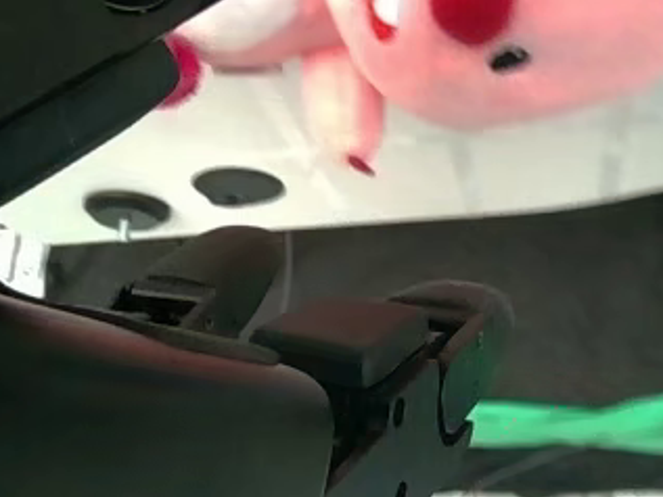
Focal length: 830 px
depth order point 247,188 vs point 523,466 - farther = Point 523,466.
point 521,272 distance from lens = 811 millimetres.
point 302,186 or point 536,347 in front = Point 302,186.
est. distance point 521,272 to point 107,228 = 417 millimetres.
direct distance point 523,466–point 302,186 = 530 millimetres.
point 107,228 distance from lens = 576 millimetres.
